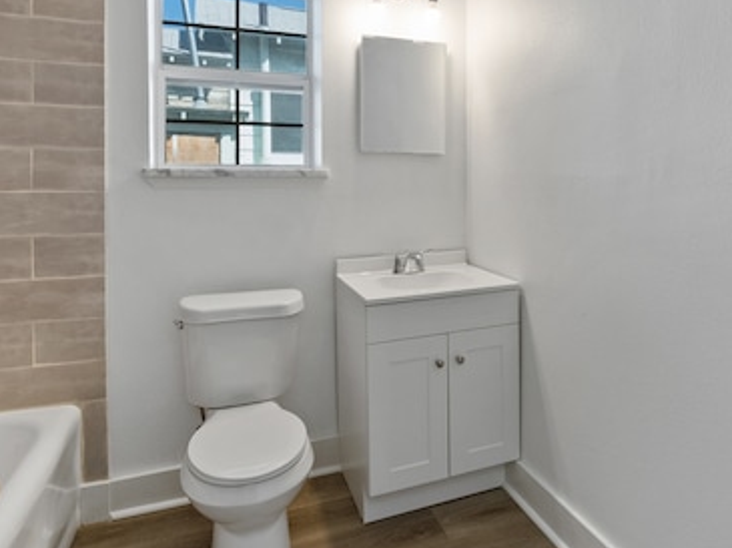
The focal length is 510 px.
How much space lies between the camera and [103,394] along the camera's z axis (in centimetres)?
207

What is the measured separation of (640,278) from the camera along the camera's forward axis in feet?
4.50

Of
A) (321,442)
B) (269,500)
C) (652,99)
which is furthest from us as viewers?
(321,442)

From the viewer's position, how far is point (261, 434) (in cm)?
175

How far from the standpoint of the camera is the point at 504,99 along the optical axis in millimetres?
1925

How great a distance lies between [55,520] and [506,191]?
1880 mm

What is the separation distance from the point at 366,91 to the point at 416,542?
1705 millimetres

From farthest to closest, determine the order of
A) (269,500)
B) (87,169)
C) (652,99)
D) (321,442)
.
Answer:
(321,442) → (87,169) → (269,500) → (652,99)

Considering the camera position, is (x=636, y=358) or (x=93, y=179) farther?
(x=93, y=179)

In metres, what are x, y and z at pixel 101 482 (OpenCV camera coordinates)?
(-0.96, 0.74, 2.11)

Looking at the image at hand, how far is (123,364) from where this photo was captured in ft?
6.78

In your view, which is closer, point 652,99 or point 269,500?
point 652,99

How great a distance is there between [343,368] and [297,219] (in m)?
0.64

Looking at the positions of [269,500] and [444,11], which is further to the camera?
[444,11]

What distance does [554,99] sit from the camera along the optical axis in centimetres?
163

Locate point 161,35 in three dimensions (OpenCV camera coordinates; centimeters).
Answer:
(-83, -99, 203)

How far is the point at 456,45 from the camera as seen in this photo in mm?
2190

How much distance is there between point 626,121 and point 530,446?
126 centimetres

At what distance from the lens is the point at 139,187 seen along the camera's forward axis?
77.6 inches

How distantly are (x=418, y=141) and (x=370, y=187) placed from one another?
30 centimetres

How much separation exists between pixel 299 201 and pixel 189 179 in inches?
16.9

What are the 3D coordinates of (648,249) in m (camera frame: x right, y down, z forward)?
(0.78, -0.07, 1.33)

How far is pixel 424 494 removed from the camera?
2055 mm
